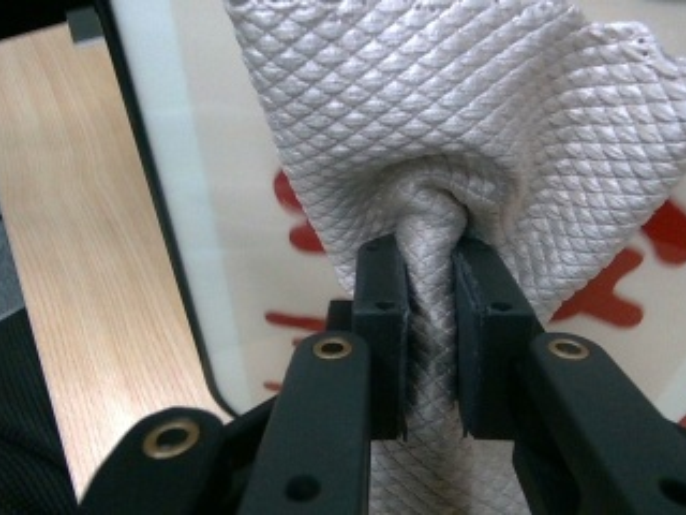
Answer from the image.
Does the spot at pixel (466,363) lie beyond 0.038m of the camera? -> yes
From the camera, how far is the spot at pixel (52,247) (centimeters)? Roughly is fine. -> 24cm
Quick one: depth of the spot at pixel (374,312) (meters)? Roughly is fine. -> 0.08m
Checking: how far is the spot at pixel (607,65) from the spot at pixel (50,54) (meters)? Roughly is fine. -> 0.38m
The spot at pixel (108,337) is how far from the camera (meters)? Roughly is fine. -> 0.21m
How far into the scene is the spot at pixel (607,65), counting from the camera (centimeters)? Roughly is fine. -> 7cm
